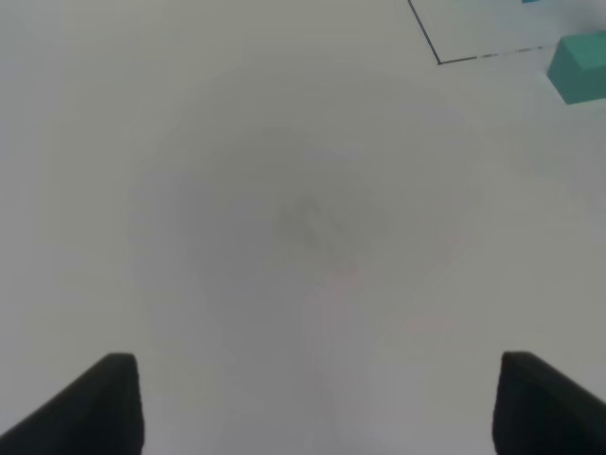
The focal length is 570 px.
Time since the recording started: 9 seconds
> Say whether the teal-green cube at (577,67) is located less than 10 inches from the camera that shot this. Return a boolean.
false
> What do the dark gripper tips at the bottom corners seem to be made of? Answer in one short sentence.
They seem to be made of black plastic or rubber.
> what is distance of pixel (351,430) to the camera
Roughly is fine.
~13 inches
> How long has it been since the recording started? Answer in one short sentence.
It has been 9 seconds since the recording started.
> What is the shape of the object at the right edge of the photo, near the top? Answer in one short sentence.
It looks like a block with flat sides and straight edges.
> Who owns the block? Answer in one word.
Unknown
